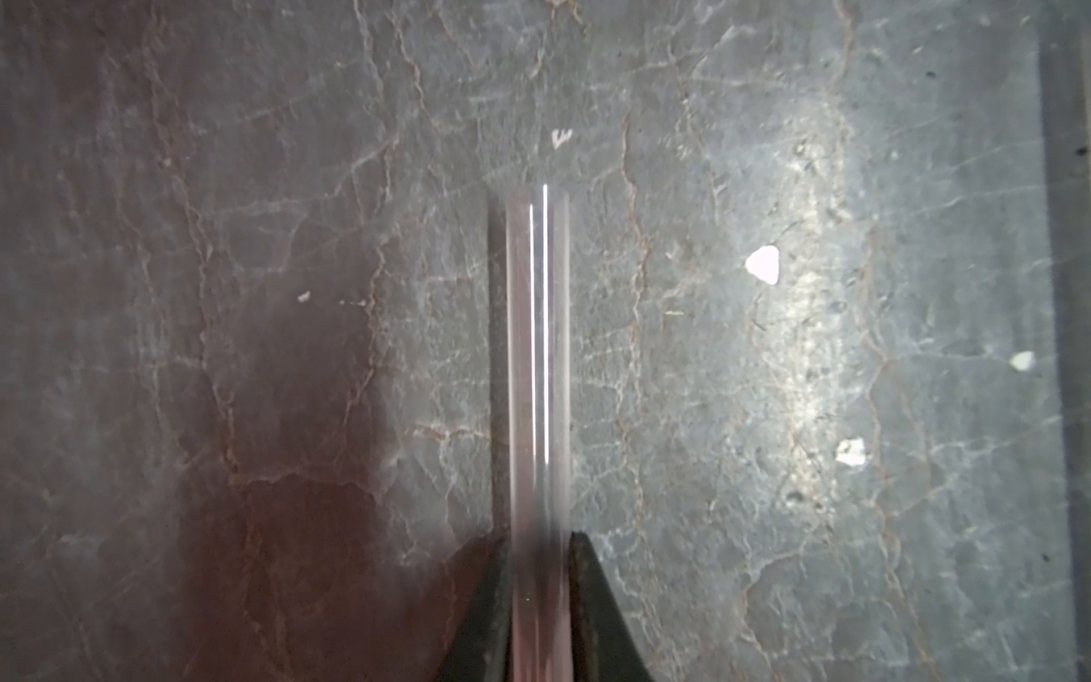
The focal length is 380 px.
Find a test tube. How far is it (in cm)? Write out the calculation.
Location: (540, 418)
Edges: (510, 433), (569, 432)
Size in pixels = sqrt((569 - 510)^2 + (433 - 432)^2) = 59 px
True size ≈ 1.6 cm
Depth = focal length * true size / size in pixels = 380 * 1.6 / 59 = 10.3 cm
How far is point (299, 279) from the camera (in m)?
0.106
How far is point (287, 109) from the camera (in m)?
0.106
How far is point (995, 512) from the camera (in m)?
0.093
